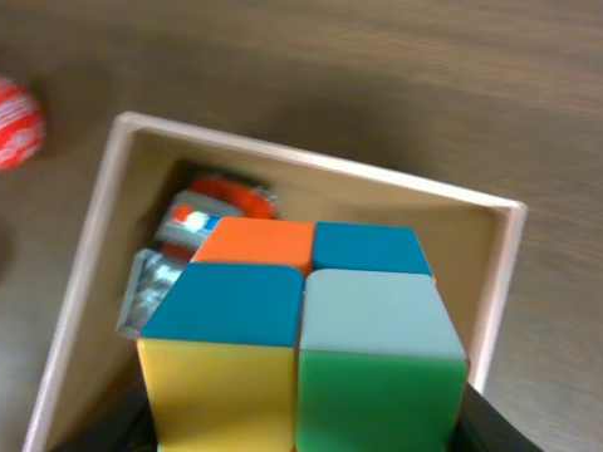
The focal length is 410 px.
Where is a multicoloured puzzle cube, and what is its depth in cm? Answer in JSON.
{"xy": [344, 382], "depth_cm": 6.4}
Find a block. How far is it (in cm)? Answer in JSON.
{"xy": [246, 240], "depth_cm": 9.7}
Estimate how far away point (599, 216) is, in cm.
26.5
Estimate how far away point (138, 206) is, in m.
0.23
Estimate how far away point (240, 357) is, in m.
0.06
